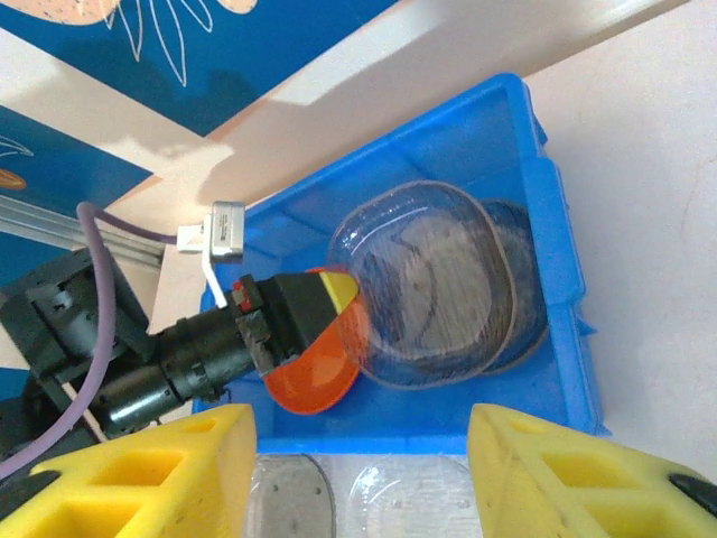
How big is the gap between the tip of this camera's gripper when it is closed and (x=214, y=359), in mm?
207

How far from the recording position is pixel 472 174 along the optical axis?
389 millimetres

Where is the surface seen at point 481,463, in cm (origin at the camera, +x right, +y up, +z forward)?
(2.4, -3.8, 8.6)

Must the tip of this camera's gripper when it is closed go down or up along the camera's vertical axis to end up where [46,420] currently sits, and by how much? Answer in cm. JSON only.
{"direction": "down", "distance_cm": 5.5}

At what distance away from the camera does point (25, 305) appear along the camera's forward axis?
0.241 meters

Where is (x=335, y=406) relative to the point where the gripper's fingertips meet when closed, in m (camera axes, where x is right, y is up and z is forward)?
(-0.022, -0.102, 0.340)

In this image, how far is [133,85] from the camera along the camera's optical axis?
0.449 m

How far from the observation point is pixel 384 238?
340mm

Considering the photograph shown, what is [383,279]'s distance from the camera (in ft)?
1.108

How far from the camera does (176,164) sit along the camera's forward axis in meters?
0.578

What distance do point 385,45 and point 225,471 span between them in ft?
1.307

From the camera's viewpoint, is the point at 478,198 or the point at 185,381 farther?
the point at 478,198

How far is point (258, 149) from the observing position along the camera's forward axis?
54.5cm

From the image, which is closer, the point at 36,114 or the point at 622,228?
the point at 622,228

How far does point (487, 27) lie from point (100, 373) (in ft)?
1.268

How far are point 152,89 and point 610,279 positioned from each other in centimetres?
45.9

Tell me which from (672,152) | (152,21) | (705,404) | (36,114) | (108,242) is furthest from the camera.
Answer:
(108,242)

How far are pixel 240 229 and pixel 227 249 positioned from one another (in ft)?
0.058

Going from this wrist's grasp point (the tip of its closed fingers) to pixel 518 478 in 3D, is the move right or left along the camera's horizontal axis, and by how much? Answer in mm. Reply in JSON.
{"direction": "right", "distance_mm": 23}

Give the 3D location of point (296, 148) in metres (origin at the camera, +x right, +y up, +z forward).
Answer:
(-0.074, 0.148, 0.539)

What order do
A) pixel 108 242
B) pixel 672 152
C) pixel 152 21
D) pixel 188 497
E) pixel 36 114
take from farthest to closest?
pixel 108 242
pixel 36 114
pixel 152 21
pixel 672 152
pixel 188 497

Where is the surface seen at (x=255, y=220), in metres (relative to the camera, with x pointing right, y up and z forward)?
(-0.106, 0.051, 0.464)

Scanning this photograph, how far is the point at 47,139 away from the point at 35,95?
0.084 metres

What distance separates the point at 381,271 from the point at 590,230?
15.9 centimetres

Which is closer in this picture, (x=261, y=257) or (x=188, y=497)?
(x=188, y=497)

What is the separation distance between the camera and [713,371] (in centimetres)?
25.9

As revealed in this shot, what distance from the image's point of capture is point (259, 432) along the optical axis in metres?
0.466
